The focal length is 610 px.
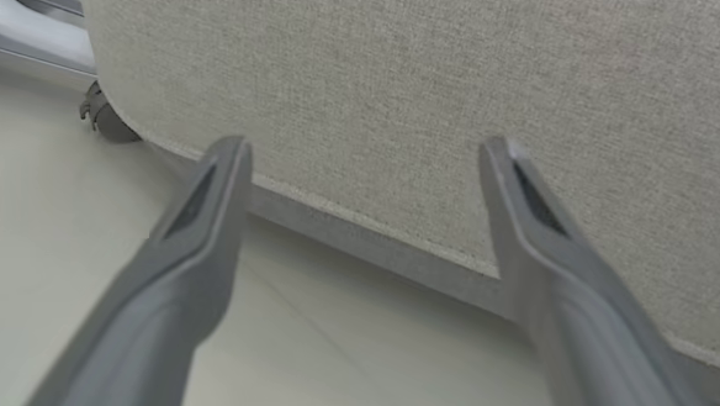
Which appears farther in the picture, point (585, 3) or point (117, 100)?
point (117, 100)

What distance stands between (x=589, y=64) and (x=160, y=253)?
0.191 meters

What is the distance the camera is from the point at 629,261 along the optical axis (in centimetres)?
28.1

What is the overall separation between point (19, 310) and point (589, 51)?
0.399 m

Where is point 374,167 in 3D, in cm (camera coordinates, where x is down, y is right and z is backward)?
(-1.9, 0.7, -30.8)

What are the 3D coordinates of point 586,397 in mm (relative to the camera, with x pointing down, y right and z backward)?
(20, 23, -65)

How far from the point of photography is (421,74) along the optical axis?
0.843 ft

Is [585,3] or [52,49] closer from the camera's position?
[585,3]

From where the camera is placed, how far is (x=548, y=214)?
8.2 centimetres

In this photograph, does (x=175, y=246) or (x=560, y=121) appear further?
(x=560, y=121)

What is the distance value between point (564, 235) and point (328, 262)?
399 mm

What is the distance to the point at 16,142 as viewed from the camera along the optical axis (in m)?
0.519

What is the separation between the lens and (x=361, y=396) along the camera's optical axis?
0.412 metres

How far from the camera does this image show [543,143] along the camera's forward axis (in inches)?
10.06

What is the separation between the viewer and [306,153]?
321 millimetres

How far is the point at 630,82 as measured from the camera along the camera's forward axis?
0.222m

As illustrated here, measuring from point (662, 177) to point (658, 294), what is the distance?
0.073 meters

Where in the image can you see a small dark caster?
(100, 112)
